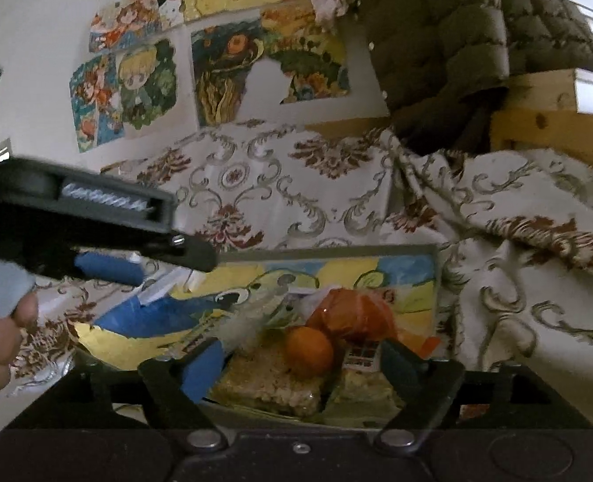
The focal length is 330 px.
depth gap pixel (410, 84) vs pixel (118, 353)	37.0 centimeters
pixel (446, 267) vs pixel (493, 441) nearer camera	pixel (493, 441)
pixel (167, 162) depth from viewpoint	72.1 centimeters
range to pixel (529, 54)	44.1 centimeters
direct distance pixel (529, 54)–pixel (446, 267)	50.1 centimeters
